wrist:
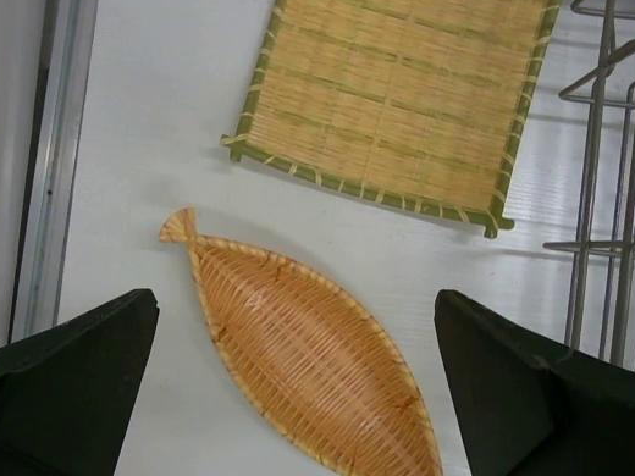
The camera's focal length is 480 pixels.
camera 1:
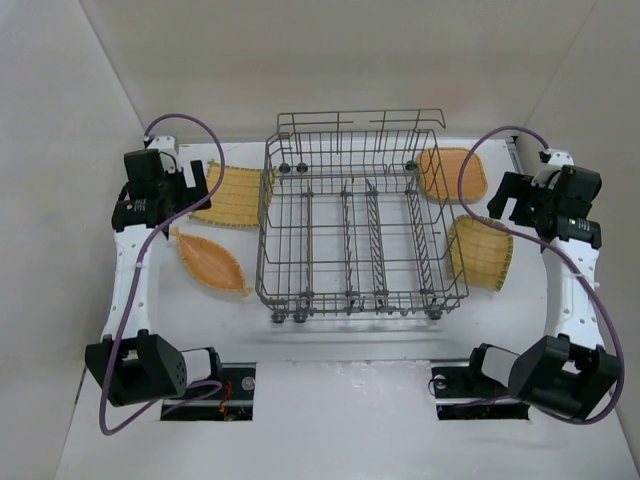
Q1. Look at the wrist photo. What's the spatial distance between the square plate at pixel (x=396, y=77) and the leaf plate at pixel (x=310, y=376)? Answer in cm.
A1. It's about 24.1cm.

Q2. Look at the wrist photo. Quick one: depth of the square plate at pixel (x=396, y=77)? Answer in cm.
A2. That's 37.5cm.

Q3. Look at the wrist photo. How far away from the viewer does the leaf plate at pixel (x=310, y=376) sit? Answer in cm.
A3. Its depth is about 36.2cm.

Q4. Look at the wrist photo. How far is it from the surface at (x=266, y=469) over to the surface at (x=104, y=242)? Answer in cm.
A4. About 21.9cm.

